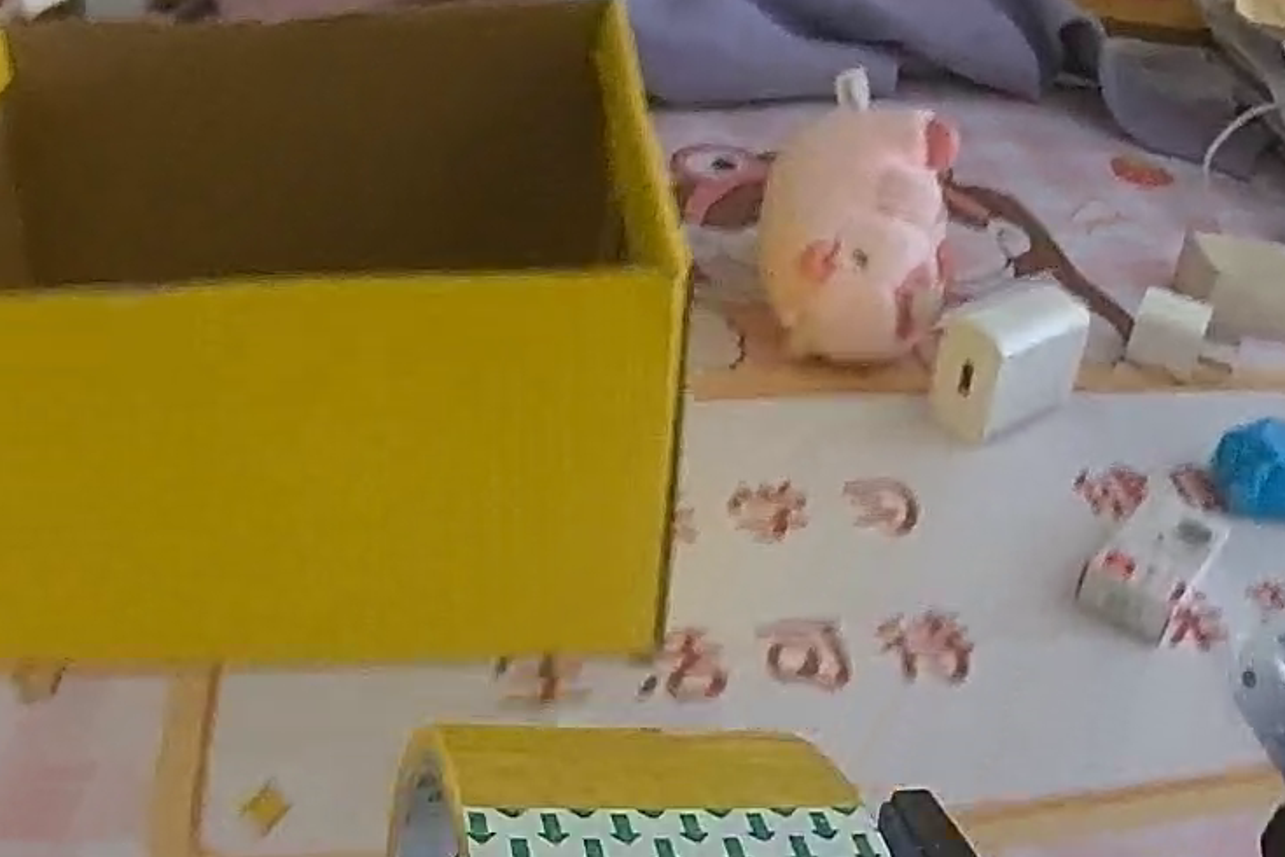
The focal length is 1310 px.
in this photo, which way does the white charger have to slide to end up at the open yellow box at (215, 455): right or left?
left
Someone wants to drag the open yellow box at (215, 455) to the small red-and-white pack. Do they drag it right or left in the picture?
right
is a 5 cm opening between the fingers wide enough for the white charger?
no
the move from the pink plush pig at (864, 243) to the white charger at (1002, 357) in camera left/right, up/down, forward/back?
4.2 cm to the right, then 4.3 cm down, then 2.8 cm back
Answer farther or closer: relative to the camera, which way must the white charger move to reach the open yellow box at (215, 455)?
closer
